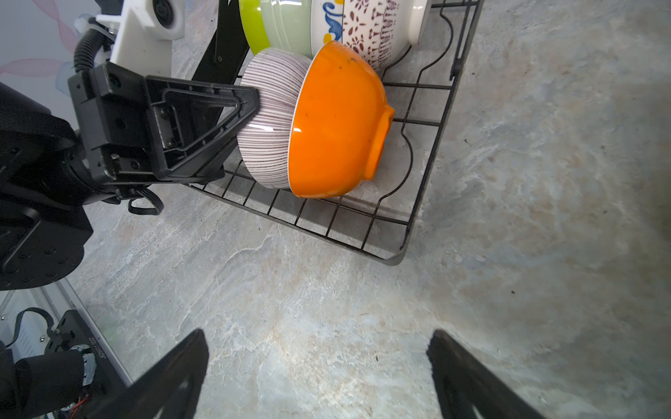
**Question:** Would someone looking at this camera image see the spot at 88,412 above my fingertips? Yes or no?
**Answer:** no

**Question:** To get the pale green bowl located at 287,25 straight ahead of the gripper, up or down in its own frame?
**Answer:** up

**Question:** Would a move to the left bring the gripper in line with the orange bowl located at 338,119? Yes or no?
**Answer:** no

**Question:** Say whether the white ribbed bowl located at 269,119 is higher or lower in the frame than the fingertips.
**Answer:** higher

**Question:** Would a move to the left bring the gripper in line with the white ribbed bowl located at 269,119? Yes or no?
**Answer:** yes

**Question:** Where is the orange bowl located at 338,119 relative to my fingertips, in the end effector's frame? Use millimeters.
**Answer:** right by 11 mm; up by 67 mm; forward by 113 mm

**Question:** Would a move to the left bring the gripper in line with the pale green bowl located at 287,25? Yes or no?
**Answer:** yes

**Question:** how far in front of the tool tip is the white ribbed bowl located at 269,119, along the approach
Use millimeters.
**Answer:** about 119 mm

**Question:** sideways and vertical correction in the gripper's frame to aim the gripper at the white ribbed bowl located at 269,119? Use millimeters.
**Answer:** left by 39 mm; up by 66 mm

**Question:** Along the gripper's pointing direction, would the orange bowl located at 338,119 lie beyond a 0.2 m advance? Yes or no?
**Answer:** no

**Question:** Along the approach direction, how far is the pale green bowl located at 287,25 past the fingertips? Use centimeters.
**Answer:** about 20.9 cm

